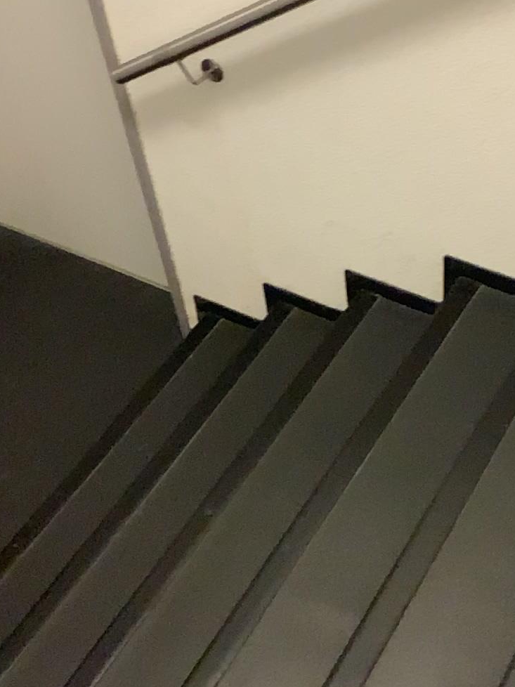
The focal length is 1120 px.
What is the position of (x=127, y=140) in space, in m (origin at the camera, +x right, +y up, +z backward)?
(-0.33, 0.52, -2.86)

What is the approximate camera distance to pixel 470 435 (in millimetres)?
2110

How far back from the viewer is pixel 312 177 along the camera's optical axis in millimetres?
2560

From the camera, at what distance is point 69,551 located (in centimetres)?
270

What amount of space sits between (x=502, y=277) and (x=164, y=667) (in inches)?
42.4

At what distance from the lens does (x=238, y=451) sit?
8.54 feet

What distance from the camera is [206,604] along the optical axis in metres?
2.23

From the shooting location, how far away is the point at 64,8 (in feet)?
9.38

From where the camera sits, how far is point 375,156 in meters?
2.39

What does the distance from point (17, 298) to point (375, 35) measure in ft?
6.00

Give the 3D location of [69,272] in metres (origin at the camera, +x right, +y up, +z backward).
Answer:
(-0.61, 0.23, -3.69)

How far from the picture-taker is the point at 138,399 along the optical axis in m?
3.16

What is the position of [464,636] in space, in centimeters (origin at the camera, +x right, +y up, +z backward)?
(32, -46, -174)

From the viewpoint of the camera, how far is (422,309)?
2.61m
